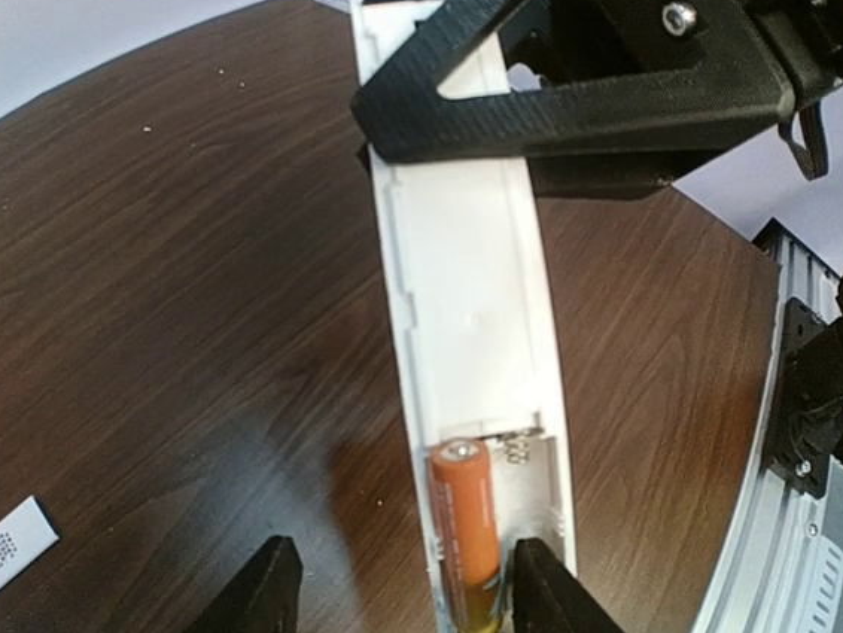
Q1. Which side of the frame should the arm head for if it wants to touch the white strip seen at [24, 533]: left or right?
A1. left

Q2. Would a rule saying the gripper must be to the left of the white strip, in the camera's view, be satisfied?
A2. no

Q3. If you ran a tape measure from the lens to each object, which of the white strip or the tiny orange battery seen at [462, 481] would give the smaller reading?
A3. the tiny orange battery

